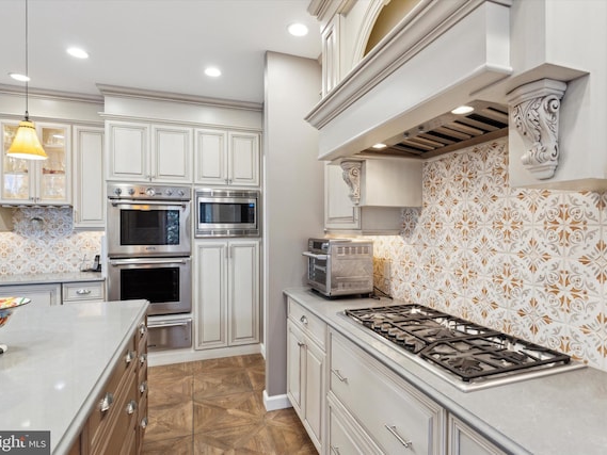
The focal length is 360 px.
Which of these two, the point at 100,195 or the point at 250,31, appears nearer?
the point at 250,31

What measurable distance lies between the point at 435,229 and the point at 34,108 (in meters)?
3.81

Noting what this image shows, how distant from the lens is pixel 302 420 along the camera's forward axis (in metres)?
2.26

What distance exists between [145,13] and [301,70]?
1085 mm

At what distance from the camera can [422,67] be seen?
1.11m

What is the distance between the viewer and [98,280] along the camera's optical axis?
3462 mm

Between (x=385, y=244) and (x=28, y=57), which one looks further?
(x=28, y=57)

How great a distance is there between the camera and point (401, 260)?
2.22 m

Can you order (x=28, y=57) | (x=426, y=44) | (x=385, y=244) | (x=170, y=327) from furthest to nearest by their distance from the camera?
(x=170, y=327) → (x=28, y=57) → (x=385, y=244) → (x=426, y=44)

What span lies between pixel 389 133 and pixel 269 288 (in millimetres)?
1563

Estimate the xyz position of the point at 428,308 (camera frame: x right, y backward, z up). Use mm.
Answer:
(679, -1919, -439)

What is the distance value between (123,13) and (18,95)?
1.97 m

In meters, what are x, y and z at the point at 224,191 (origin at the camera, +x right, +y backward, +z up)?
(-0.80, -3.69, 0.37)

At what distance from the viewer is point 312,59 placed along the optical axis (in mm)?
2789

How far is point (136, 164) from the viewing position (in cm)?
347

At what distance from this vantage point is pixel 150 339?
3.55 meters

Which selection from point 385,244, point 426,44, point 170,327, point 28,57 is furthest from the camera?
point 170,327

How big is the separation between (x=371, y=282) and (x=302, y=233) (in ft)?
2.22

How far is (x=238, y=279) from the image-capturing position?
3.77 metres

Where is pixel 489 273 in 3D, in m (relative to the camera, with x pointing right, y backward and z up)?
(0.82, -1.54, -0.20)

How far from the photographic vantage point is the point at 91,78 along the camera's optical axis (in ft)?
10.6

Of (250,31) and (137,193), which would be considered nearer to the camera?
(250,31)

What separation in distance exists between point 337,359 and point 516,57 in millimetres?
1412
